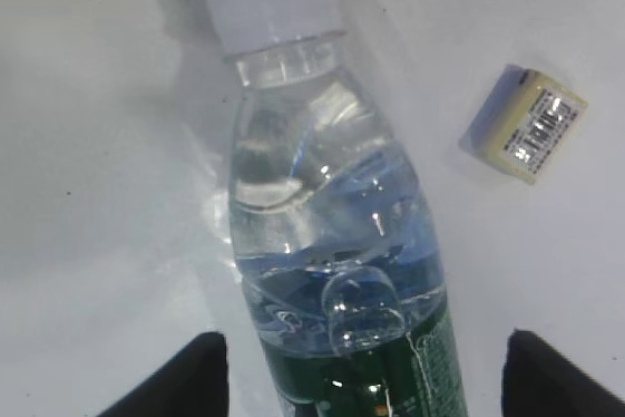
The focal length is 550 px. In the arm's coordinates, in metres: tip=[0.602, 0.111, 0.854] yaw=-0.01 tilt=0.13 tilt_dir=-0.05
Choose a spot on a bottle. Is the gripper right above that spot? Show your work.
Bottle: pixel (335, 244)
Where the gripper would land: (355, 314)
Gap right in the image ≈ -0.004 m
Gap up in the image ≈ 0.018 m
Image right, in the arm's axes = (cos(yaw), sin(yaw)) = (cos(-0.01), sin(-0.01)) = (1.000, -0.010)
Image up, in the arm's axes = (-sin(yaw), cos(yaw)) = (0.010, 1.000)
Move = gap right × image right + gap up × image up = -0.004 × (1.000, -0.010) + 0.018 × (0.010, 1.000) = (-0.004, 0.018) m
Goal = tip + move = (0.602, 0.111) + (-0.004, 0.018) = (0.598, 0.129) m
Distance to move = √((-0.004)² + 0.018²) = 0.018 m
Lined up (within 0.02 m)? 0.018 < 0.02, so yes
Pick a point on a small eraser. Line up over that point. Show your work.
Small eraser: pixel (543, 110)
Where the gripper would land: (355, 314)
Gap right in the image ≈ 0.067 m
Gap up in the image ≈ 0.044 m
Image right, in the arm's axes = (cos(yaw), sin(yaw)) = (cos(-0.01), sin(-0.01)) = (1.000, -0.010)
Image up, in the arm's axes = (-sin(yaw), cos(yaw)) = (0.010, 1.000)
Move = gap right × image right + gap up × image up = 0.067 × (1.000, -0.010) + 0.044 × (0.010, 1.000) = (0.067, 0.043) m
Goal = tip + move = (0.602, 0.111) + (0.067, 0.043) = (0.669, 0.154) m
Distance to move = √(0.067² + 0.043²) = 0.080 m
Lined up before moving (within 0.02 m)? 0.080 ≥ 0.02, so no
